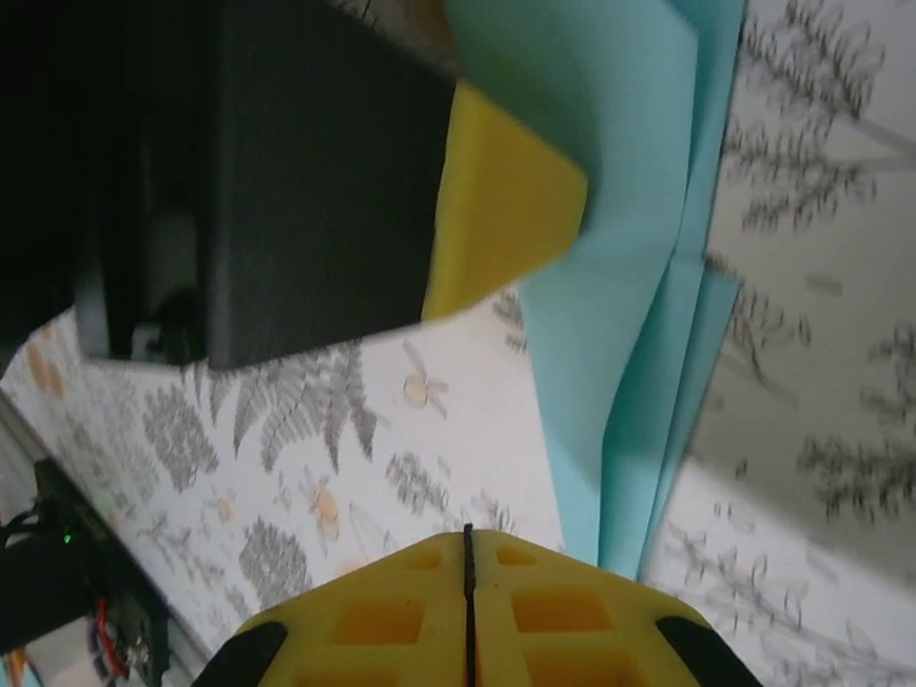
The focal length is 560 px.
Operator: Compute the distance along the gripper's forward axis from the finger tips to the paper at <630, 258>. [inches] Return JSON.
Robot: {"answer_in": 1.3}
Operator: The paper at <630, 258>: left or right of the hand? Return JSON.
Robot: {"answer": "right"}
